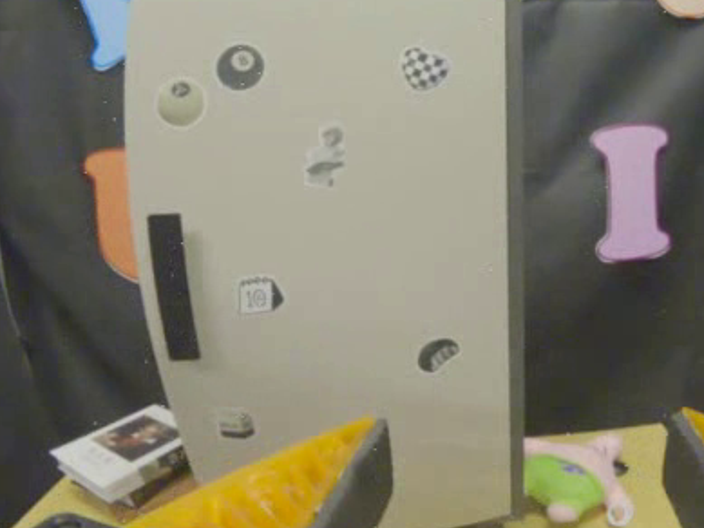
<question>How far does the surface at x=64, y=335 lie from the point of view of this shot? Tell me briefly.</question>
<answer>Roughly 120.4 cm.</answer>
<question>Does the surface at x=47, y=299 lie farther from the camera than the surface at x=590, y=42?</question>
<answer>yes</answer>
<question>What is the distance between the camera and the surface at x=542, y=136? Tell me briefly.</question>
<answer>Close to 105.3 cm.</answer>
<question>In terms of distance to the camera, which is greater: the surface at x=95, y=478 or the surface at x=98, y=170? Answer in a sentence.</question>
<answer>The surface at x=98, y=170 is more distant.</answer>
